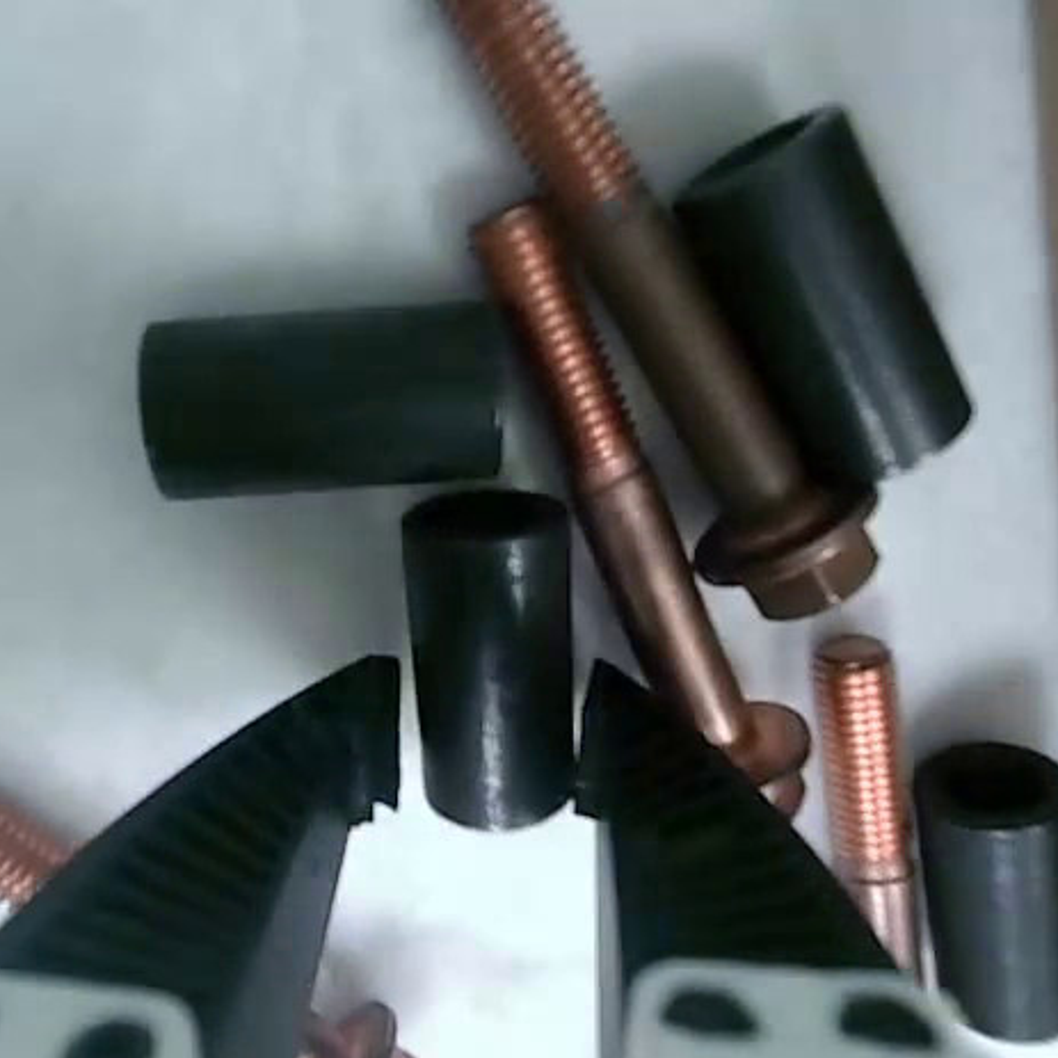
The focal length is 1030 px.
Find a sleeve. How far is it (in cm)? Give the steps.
Position in the image: (490, 652)
Edges: (413, 661), (573, 659)
Apparent size = √((573 - 413)² + (661 - 659)²) = 160 px
Actual size ≈ 1.7 cm
Distance from the camera = focal length · actual size / apparent size = 1030 · 1.7 / 160 = 10.9 cm
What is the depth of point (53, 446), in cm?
11.2
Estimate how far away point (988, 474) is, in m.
0.120
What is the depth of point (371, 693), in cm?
11.5
